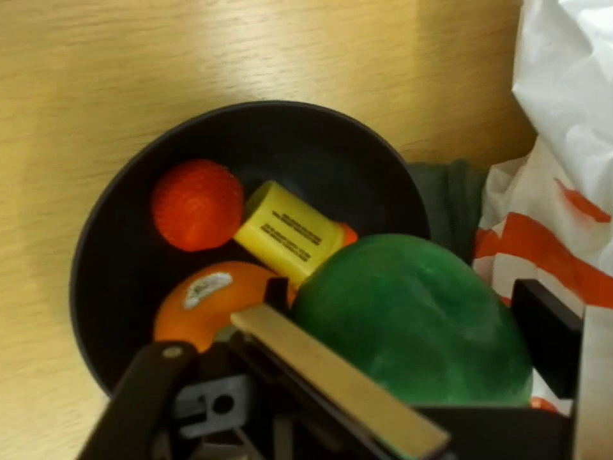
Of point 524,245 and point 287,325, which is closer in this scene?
point 287,325

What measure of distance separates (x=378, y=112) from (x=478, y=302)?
0.175 m

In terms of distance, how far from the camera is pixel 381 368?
0.117 metres

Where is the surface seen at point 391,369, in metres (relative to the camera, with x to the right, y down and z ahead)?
(0.021, 0.035, 0.117)

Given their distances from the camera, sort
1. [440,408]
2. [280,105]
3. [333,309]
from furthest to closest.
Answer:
1. [280,105]
2. [333,309]
3. [440,408]

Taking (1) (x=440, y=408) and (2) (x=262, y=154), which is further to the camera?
(2) (x=262, y=154)

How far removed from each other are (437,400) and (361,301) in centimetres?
3.1

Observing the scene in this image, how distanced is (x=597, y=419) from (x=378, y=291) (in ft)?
0.193

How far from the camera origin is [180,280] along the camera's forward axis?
0.257 metres

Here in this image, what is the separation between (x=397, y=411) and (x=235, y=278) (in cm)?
15.8

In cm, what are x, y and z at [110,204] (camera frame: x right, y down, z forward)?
(-7.6, -1.0, 18.4)

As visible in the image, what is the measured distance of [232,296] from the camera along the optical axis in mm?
222

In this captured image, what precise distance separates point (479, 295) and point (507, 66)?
223mm

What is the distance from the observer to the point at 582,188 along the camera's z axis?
0.188 m

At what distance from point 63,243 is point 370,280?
18.6cm

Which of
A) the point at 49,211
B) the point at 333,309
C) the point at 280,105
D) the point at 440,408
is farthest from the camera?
the point at 49,211

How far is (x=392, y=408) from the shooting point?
8.1 cm

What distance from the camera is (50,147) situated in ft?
0.759

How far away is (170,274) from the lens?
0.253 metres

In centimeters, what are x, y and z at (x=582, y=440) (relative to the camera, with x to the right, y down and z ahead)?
(4.8, 3.7, 8.1)

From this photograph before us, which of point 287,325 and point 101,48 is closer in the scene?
point 287,325

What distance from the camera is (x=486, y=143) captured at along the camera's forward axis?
0.317m

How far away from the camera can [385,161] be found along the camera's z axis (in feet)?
0.725
